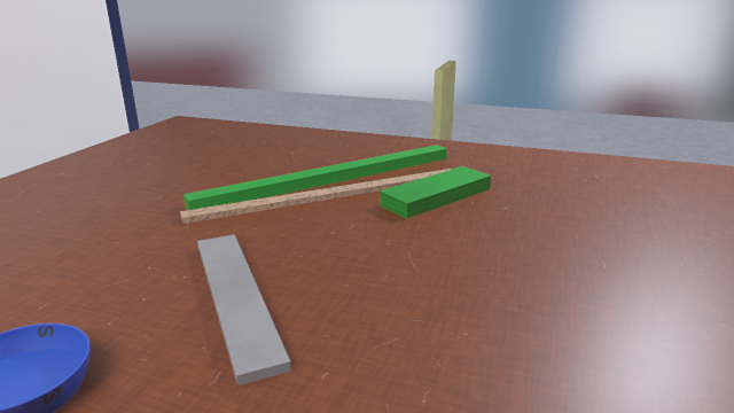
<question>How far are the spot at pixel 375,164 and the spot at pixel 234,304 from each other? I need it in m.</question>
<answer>around 0.250 m</answer>
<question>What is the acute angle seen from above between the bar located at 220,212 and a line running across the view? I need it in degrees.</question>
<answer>around 24 degrees</answer>
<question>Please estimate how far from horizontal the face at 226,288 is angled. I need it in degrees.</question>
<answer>around 0 degrees</answer>
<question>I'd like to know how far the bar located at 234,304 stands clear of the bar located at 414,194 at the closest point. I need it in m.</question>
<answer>around 0.125 m</answer>
